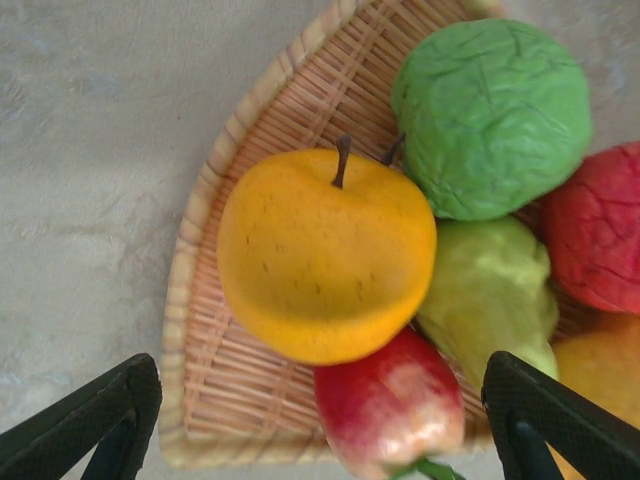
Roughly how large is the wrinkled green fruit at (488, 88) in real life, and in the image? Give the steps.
True span ≈ 6.5 cm
Edge pixels: (475, 21), (512, 211)
Span in the image = sqrt((512 - 475)^2 + (211 - 21)^2) = 194 px
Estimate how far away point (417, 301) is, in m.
0.126
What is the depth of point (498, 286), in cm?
14.0
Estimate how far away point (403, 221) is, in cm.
11.9
